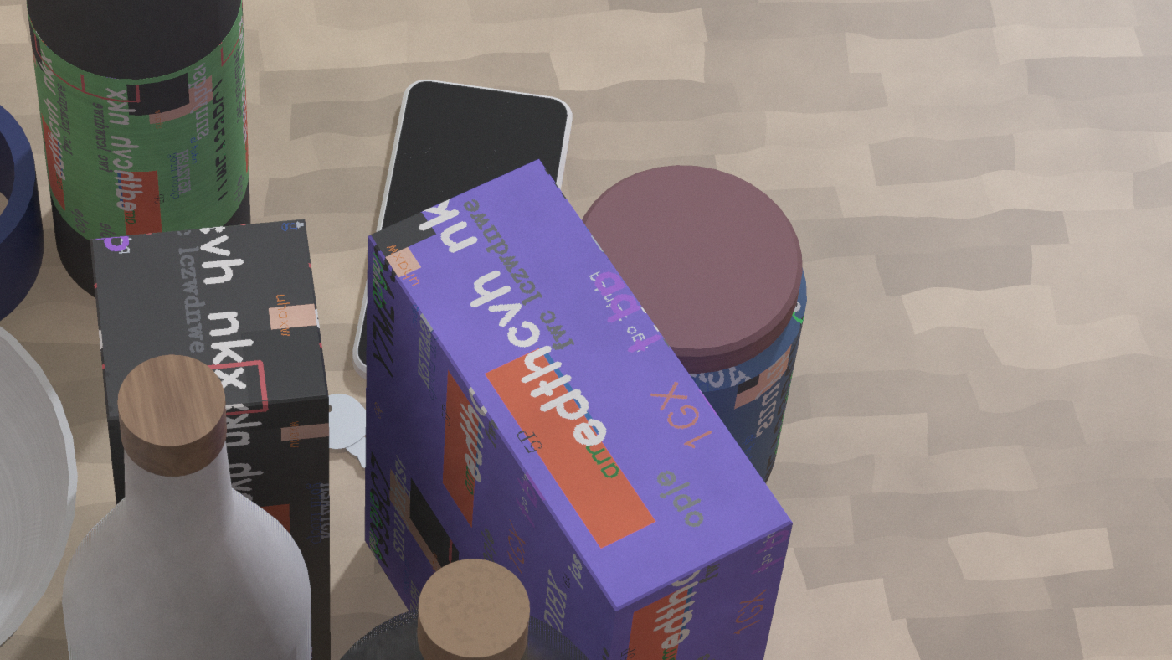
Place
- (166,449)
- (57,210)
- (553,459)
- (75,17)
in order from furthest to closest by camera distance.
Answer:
1. (57,210)
2. (75,17)
3. (553,459)
4. (166,449)

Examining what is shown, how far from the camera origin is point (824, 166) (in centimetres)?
142.5

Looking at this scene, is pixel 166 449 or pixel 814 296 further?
pixel 814 296

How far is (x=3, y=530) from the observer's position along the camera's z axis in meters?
1.296

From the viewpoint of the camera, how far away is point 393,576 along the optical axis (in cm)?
130.4

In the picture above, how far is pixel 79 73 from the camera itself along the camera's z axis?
4.090 feet

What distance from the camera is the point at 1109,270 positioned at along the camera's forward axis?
140.6 cm

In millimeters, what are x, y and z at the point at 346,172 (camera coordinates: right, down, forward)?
(-95, -62, 1410)

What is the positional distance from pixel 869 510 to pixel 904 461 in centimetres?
2.6

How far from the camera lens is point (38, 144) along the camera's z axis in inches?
55.46

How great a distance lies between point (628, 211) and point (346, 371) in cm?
16.2

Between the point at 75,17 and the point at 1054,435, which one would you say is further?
the point at 1054,435

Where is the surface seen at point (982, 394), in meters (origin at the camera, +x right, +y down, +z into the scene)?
(0.153, 0.025, 1.371)

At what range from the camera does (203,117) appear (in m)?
1.278

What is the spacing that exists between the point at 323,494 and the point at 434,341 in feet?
0.263

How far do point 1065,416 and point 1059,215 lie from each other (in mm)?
94

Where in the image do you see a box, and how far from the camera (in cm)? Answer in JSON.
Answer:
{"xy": [555, 435], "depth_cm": 111.3}

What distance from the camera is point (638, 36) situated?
1455 mm
